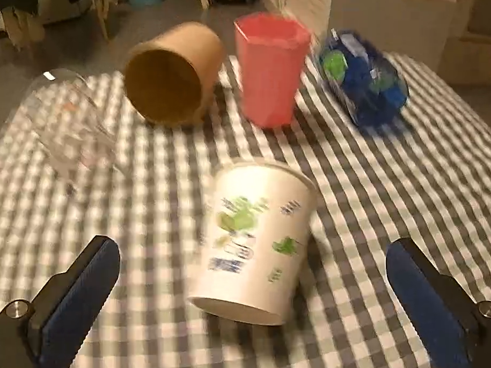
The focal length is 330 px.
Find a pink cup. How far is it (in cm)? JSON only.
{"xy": [275, 71], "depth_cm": 27.2}
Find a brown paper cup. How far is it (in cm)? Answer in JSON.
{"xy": [170, 73], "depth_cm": 34.9}
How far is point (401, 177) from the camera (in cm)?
27.0
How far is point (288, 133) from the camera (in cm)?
31.3
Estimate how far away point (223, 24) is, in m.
1.839
